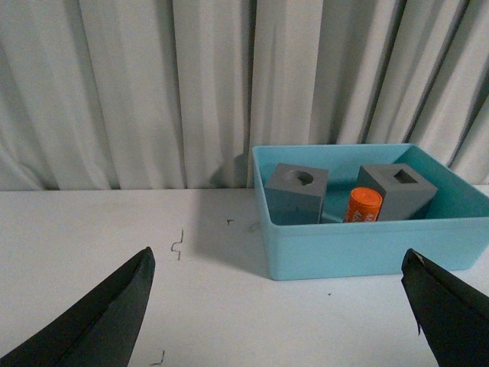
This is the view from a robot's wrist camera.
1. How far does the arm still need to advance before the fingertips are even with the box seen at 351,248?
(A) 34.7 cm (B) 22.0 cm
B
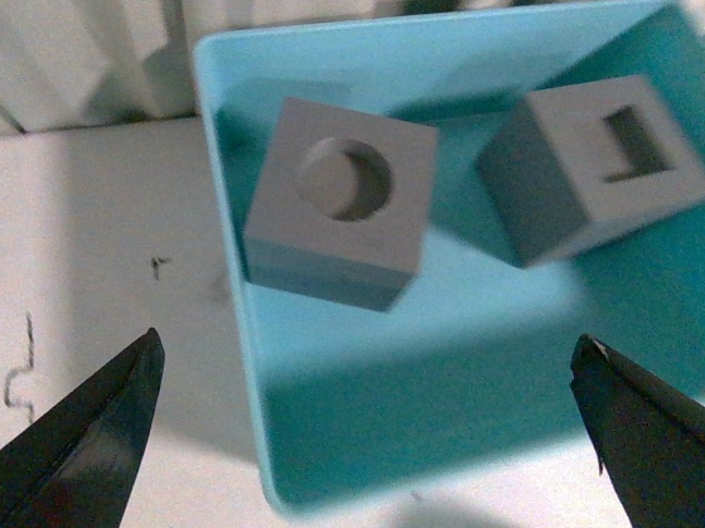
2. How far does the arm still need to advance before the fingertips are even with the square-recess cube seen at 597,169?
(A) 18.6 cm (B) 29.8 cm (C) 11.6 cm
A
